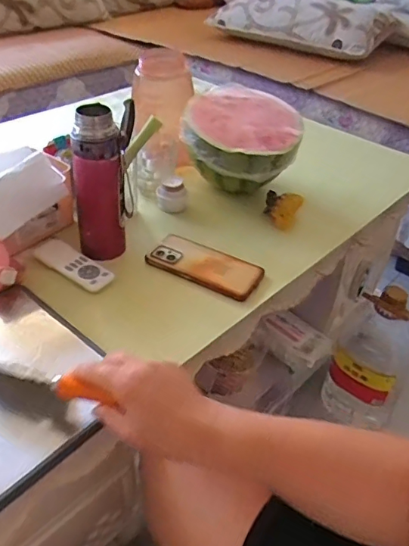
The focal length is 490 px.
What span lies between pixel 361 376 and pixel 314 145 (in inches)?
19.12

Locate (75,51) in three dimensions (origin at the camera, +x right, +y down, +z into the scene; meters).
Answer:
(-0.486, -0.834, 1.809)

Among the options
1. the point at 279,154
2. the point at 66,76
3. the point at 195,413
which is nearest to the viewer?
the point at 195,413

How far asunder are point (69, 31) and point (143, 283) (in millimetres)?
1635

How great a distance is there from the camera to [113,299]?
0.66m

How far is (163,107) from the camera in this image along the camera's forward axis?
843 millimetres

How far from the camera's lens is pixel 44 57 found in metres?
1.76

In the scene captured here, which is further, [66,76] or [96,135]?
[66,76]

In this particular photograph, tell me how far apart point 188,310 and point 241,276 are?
0.09 meters

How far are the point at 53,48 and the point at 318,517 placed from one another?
1.84m

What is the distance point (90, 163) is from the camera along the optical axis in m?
0.64

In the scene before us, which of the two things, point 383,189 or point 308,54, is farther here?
point 308,54

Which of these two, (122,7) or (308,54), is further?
(122,7)

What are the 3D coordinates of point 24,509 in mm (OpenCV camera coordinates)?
(-173, 226, 477)

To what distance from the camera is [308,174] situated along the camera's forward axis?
1.09 m

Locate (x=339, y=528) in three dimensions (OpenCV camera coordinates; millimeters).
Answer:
(116, 218, 436)

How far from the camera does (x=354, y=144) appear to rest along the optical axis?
104.4 centimetres

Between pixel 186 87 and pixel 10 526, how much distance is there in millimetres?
701

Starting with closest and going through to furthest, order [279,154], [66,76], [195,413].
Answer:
[195,413], [279,154], [66,76]

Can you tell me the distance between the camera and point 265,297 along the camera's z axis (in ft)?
2.22

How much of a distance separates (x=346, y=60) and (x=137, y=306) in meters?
1.46

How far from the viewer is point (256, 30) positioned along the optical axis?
1.81 metres

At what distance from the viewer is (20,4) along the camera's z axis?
5.853ft
